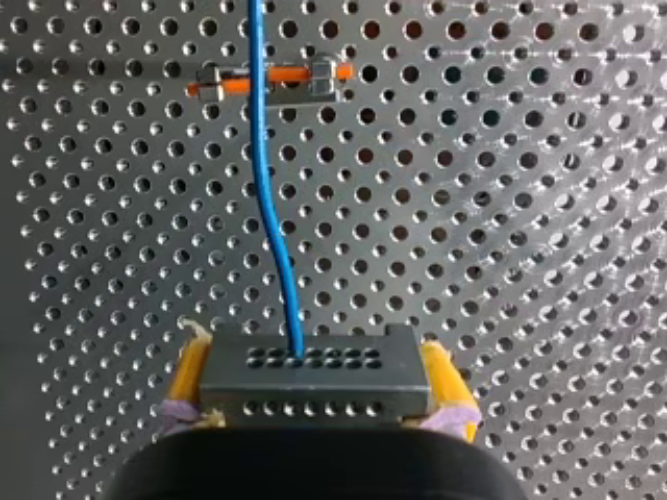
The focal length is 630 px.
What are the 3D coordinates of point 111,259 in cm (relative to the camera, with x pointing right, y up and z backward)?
(-12.4, -0.5, -34.5)

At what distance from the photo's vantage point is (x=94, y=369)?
366 mm

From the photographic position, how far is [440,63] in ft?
0.987

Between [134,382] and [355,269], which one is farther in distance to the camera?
[134,382]

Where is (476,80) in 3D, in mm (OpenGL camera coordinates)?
(67, 80, -302)

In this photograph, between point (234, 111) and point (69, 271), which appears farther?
point (69, 271)

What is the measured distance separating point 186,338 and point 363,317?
10.3 cm

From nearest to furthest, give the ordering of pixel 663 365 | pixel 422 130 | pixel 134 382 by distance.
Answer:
pixel 422 130
pixel 663 365
pixel 134 382

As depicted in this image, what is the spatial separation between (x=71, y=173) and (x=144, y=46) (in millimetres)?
79

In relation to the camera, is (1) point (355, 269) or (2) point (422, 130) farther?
(1) point (355, 269)

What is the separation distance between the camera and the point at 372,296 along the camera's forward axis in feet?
1.098

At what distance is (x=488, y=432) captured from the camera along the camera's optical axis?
13.75 inches

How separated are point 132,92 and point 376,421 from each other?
0.857ft

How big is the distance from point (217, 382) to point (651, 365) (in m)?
0.291

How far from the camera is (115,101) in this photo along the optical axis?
320 mm

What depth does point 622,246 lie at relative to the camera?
316 millimetres

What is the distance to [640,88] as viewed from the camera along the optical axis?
0.972 ft

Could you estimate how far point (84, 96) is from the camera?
0.321 meters

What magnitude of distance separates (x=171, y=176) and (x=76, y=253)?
0.245ft

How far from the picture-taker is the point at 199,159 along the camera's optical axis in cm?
32.4

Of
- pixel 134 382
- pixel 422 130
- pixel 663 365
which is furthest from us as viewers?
pixel 134 382

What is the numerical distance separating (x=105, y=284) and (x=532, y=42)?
253mm

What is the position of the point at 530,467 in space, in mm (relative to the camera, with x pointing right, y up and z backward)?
(112, -124, -359)
